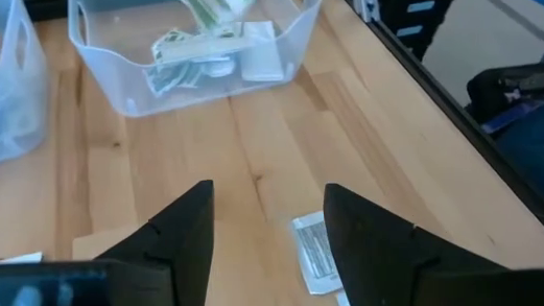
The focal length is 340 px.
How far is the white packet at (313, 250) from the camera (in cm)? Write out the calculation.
Physical span ≈ 5.0 cm
Opposite edges: (305, 216), (325, 293)
Apparent span = √((325 − 305)² + (293 − 216)²) = 80 px
Depth = focal length × physical span ÷ apparent span = 340 × 5.0 ÷ 80 = 21.2 cm
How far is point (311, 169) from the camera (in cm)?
26.3
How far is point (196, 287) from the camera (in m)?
0.081
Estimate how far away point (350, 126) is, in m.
0.290
